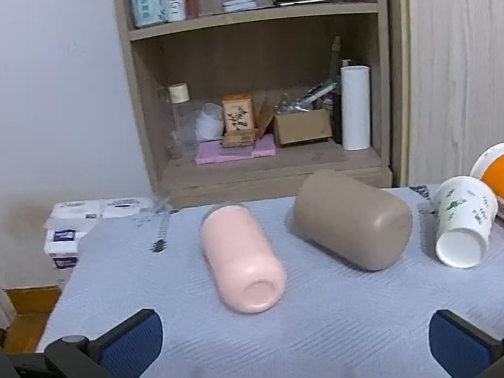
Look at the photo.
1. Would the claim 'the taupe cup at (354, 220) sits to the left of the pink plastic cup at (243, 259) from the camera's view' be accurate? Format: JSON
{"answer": "no"}
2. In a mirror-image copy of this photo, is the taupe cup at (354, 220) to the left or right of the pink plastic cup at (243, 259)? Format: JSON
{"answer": "left"}
